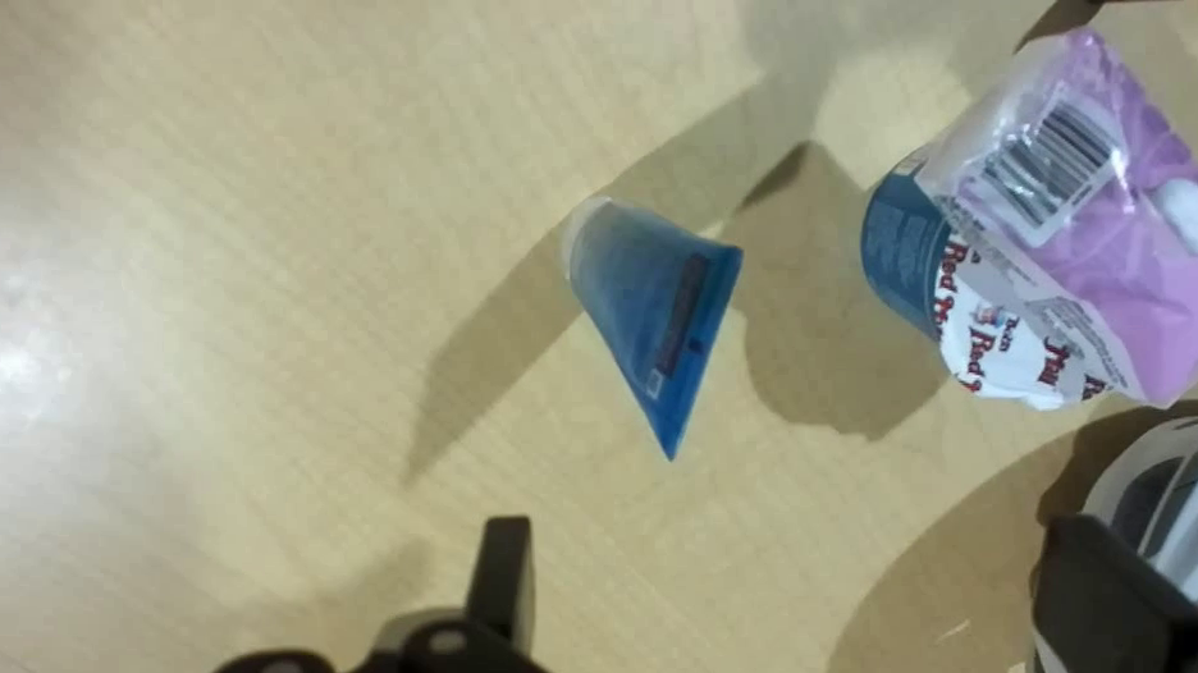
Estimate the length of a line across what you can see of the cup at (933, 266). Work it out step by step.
Actual size ≈ 10.7 cm
Edges: (874, 190), (1045, 409)
Size in pixels = √((1045 - 874)² + (409 - 190)²) = 278 px
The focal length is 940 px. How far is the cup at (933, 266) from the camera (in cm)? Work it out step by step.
Distance from the camera = focal length · actual size / size in pixels = 940 · 10.7 / 278 = 36.2 cm
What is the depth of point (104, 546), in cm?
36.4
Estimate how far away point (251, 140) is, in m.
0.319
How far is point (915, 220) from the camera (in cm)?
33.1
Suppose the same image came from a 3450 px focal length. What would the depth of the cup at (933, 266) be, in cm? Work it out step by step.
Distance from the camera = focal length · actual size / size in pixels = 3450 · 10.7 / 278 = 132.8 cm
